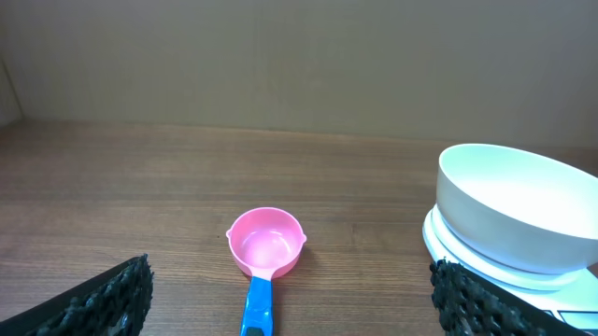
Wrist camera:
the bowl seen at x=518, y=200 horizontal offset from tool tip (m; count right as positive) ... 0.265
required lateral move for the pink plastic scoop ... left
tool-frame planar fingertip move to the scale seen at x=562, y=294 (m; positive means right and up) ... [0.241, -0.153]
the pink plastic scoop approach depth from the fingertips (m) ... 0.195
end effector to the bowl seen at x=518, y=200 axial (m) ... 0.241
